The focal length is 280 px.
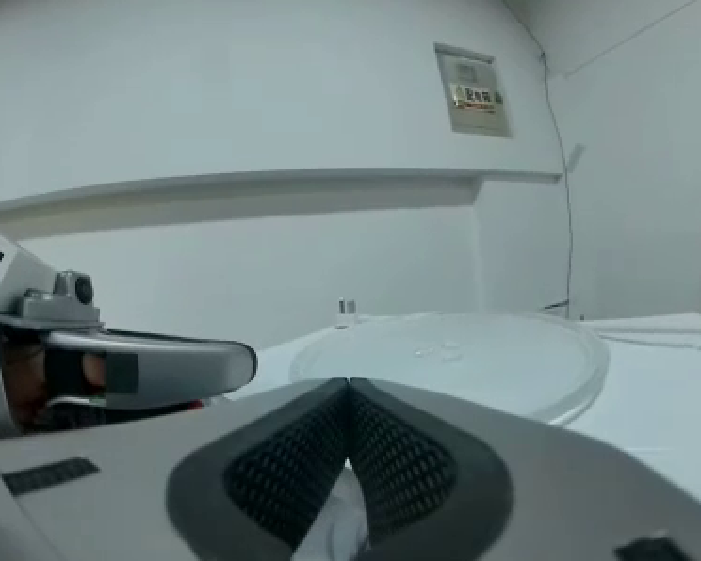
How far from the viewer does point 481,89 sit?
50.95 inches

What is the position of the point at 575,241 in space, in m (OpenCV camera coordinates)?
(1.347, -0.195, 1.425)

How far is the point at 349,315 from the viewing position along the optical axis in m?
0.395

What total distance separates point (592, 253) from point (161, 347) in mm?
1908

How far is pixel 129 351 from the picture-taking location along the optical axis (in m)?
0.108

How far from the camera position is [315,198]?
3.948ft

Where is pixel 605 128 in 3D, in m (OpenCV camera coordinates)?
(1.423, -0.790, 1.104)

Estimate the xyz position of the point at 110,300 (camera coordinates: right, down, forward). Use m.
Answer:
(-1.002, 0.111, 0.993)

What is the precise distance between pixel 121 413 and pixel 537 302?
1754 millimetres

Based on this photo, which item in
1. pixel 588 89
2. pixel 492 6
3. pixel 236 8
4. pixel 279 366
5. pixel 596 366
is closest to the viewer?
pixel 596 366

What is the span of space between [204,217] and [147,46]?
823 millimetres

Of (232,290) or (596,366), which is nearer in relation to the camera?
(596,366)

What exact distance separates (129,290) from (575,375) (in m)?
1.366

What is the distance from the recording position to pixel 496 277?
1388mm

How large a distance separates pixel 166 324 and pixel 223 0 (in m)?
1.496

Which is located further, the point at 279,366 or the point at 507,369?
the point at 279,366

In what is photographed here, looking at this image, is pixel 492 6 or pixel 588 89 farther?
pixel 492 6

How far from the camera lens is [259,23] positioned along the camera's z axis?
94.0 cm

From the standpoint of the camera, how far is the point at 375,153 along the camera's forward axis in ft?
3.691

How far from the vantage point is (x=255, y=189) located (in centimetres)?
113.1

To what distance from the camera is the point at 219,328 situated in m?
1.127

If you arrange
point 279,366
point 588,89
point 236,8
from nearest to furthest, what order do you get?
point 279,366
point 236,8
point 588,89

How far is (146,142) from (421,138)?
1171 mm
